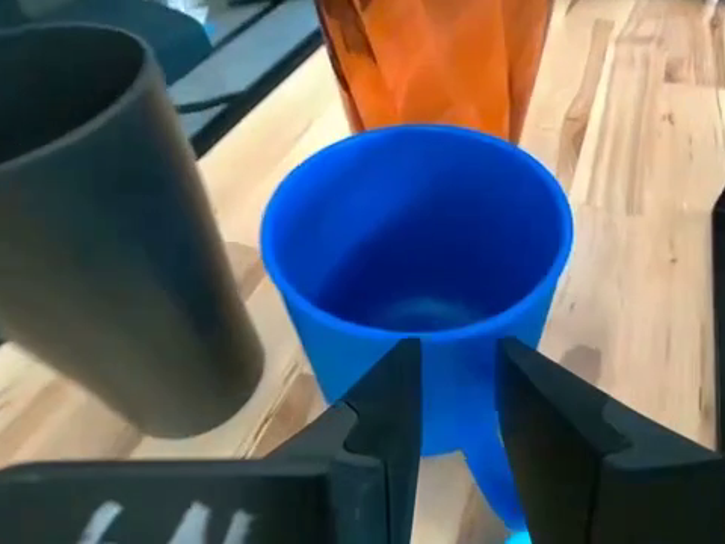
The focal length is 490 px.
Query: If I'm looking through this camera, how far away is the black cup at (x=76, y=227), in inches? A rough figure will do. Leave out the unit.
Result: 5
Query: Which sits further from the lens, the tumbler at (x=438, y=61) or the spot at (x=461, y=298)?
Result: spot at (x=461, y=298)
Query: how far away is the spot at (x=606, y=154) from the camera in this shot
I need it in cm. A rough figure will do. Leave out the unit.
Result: 29
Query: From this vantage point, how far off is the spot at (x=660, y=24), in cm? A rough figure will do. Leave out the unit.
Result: 40
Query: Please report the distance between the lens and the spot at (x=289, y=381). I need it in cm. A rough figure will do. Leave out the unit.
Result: 21
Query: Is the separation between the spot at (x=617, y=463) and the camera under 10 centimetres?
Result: Yep.
